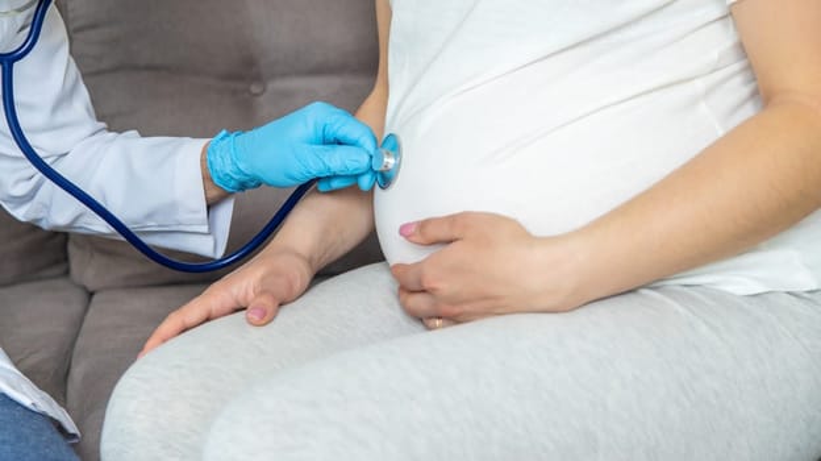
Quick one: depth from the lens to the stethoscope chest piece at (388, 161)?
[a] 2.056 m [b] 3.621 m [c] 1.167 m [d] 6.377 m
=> c
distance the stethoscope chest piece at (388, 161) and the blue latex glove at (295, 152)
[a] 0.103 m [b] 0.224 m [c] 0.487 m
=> a
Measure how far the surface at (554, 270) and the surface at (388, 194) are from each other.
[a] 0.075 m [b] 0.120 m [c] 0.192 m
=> c
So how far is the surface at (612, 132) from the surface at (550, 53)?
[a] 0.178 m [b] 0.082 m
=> b
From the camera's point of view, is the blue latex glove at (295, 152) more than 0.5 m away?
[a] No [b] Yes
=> b
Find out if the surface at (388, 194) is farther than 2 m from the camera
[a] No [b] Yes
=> a
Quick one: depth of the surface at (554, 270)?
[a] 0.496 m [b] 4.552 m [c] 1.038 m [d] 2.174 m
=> c
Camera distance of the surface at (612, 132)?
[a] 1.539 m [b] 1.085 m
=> b
